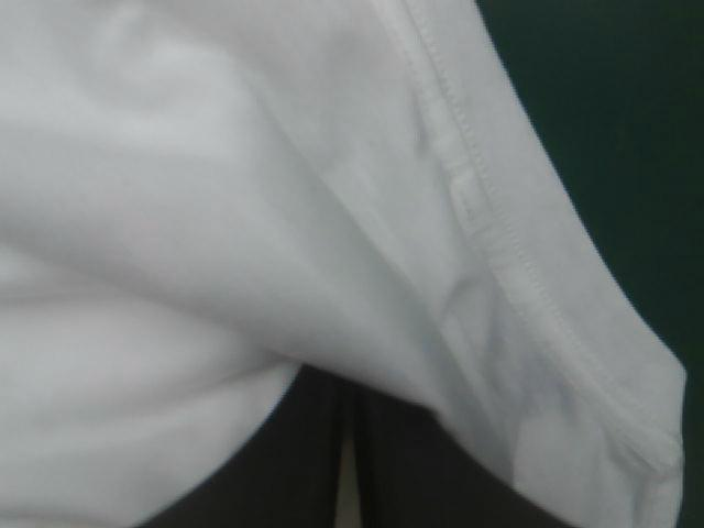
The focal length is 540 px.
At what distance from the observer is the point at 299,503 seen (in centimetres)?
6.2

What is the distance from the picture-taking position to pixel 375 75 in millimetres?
129

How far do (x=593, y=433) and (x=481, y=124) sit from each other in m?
0.086

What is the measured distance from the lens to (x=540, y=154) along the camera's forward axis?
0.141 meters

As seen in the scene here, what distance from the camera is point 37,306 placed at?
116 millimetres

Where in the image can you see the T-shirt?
(220, 220)

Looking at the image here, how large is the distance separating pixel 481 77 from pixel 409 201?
0.119 ft

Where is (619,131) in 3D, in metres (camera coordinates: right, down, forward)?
(0.072, -0.028, 0.145)

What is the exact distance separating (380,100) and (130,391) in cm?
8.5

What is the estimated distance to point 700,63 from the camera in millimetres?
144

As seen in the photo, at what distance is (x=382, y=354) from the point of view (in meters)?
0.107

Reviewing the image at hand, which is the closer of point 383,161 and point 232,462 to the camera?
point 232,462

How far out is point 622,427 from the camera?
0.143m

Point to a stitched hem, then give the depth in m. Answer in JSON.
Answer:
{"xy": [518, 253], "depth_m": 0.138}

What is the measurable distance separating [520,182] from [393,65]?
44mm

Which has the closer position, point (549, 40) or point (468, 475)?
point (468, 475)

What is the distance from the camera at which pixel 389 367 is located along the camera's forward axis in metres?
0.103

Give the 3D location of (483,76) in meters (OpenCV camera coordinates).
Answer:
(0.033, -0.040, 0.135)
